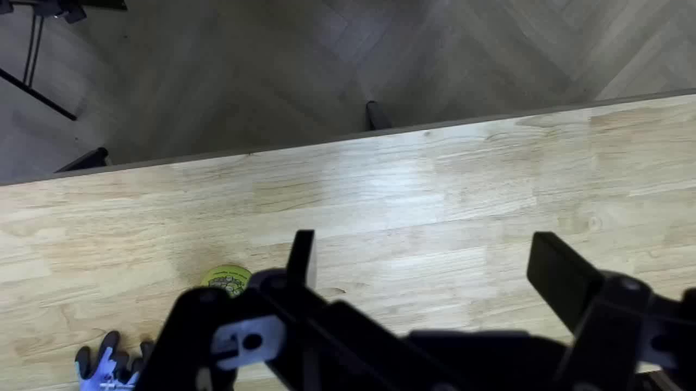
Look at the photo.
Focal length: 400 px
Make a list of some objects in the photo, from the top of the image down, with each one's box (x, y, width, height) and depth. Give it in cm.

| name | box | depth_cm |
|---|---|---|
| black metal stand | [365, 100, 28, 30] | 105.3 |
| black metal stand | [55, 147, 54, 26] | 111.3 |

